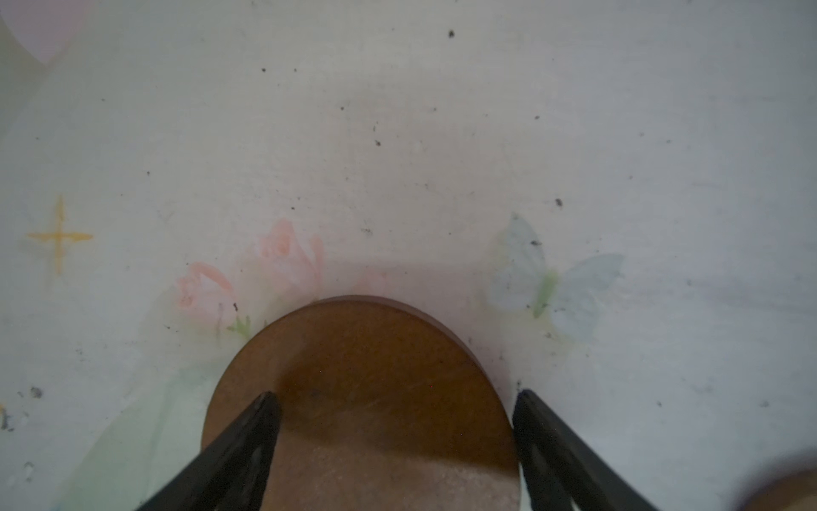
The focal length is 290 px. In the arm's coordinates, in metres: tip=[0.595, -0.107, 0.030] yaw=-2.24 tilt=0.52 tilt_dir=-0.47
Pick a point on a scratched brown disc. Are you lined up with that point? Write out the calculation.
Scratched brown disc: at (395, 435)
Where the gripper would land: (395, 412)
Offset right in the picture ≈ 0.000 m
Offset up in the picture ≈ -0.004 m
Picture right, in the arm's axes = (cos(yaw), sin(yaw)) = (cos(-2.24), sin(-2.24)) = (-0.620, -0.784)
Picture up, in the arm's axes = (-sin(yaw), cos(yaw)) = (0.784, -0.620)
Move = offset right × picture right + offset up × picture up = 0.000 × (-0.620, -0.784) + (-0.004) × (0.784, -0.620) = (-0.003, 0.002) m
Target = tip + move = (0.595, -0.107) + (-0.003, 0.002) = (0.592, -0.105) m
Distance to move = √((-0.003)² + 0.002²) = 0.004 m
Lined up (within 0.02 m)? 0.004 < 0.02, so yes
